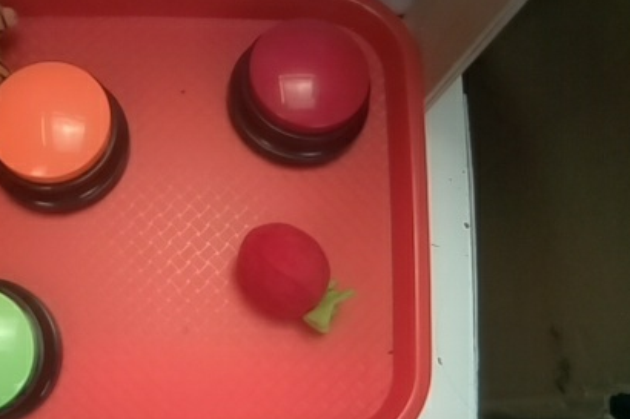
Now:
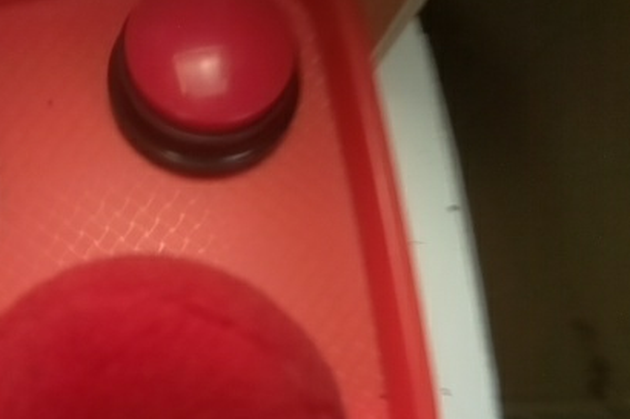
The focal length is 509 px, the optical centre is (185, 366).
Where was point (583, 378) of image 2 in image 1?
[550, 375]
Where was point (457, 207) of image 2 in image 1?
[468, 225]
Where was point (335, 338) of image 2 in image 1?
[361, 302]
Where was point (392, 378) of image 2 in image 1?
[399, 340]
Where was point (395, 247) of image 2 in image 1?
[417, 242]
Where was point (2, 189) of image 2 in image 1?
[136, 146]
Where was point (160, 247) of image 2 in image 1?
[244, 209]
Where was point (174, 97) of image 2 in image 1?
[276, 102]
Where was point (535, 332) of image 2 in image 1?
[518, 335]
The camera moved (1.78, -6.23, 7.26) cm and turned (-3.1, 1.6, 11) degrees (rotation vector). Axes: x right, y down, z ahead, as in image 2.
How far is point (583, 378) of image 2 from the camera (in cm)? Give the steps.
Same point in image 1: (550, 375)
Lens distortion: too large to triangulate
Estimated depth ≈ 25.0 cm
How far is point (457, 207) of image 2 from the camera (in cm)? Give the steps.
Same point in image 1: (468, 225)
Lens distortion: too large to triangulate
Estimated depth ≈ 24.4 cm
